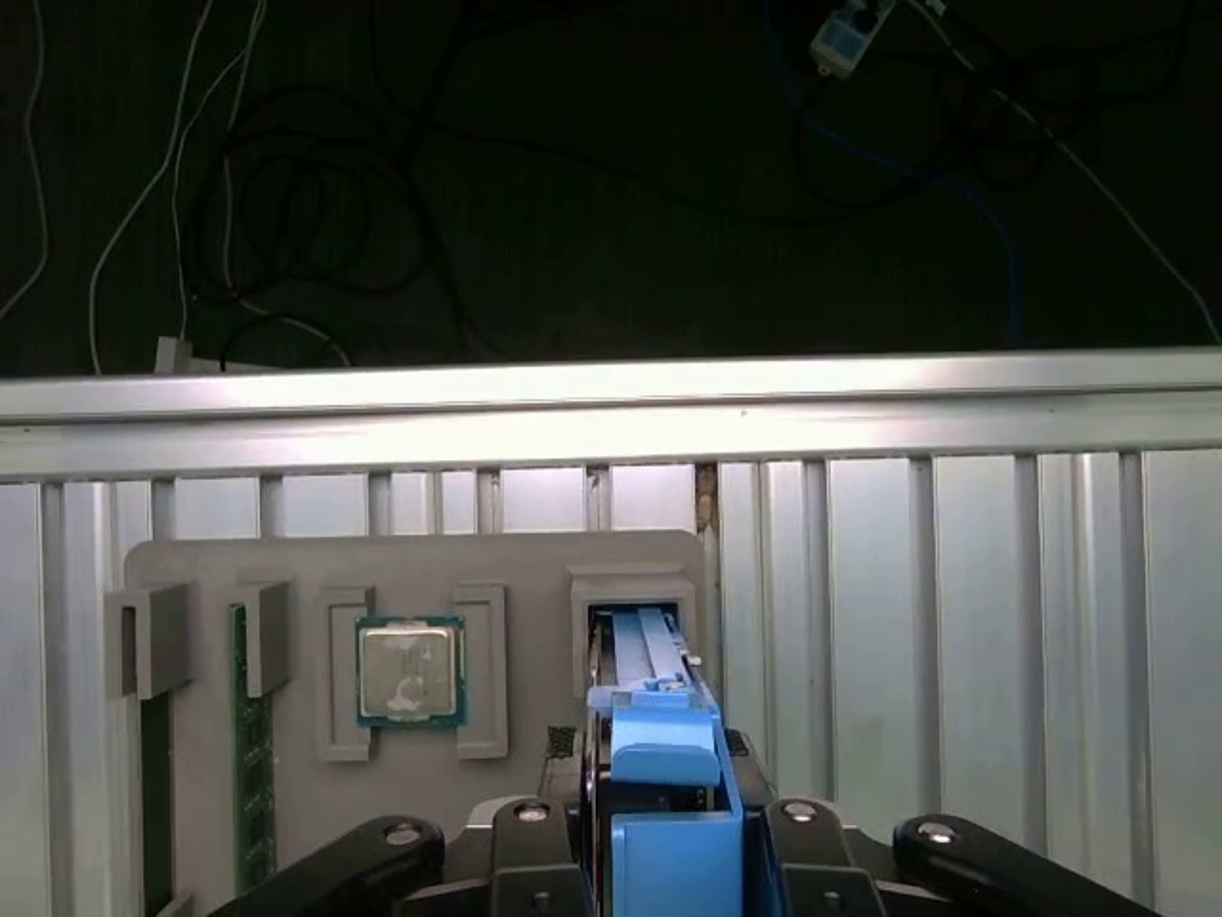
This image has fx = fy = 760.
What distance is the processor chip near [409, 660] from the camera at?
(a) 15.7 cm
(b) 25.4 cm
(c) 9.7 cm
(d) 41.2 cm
b
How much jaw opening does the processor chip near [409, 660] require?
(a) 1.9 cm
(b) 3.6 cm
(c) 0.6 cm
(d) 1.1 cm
b
